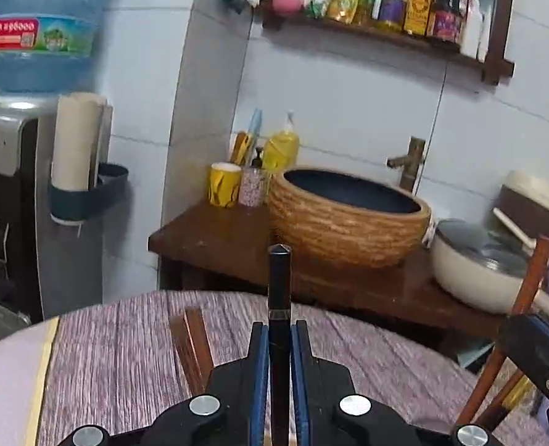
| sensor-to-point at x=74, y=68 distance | 652 mm |
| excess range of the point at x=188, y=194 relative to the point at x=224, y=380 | 848 mm |
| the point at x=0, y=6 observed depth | 488 mm |
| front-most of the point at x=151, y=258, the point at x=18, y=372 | the point at x=18, y=372 |
